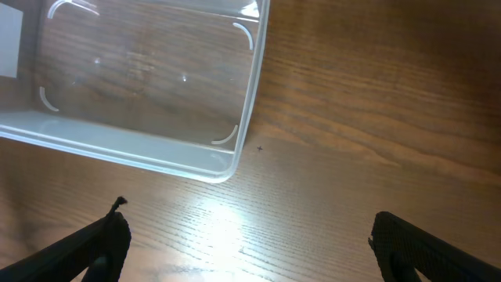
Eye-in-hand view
Prompt: Relative to the hand, does the container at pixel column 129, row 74 fall on the left or right?
Response: Left.

Prompt: How much further along its pointing direction must the tool tip go to reach the level of the container? No need to be exact.
Response: 0.25 m.

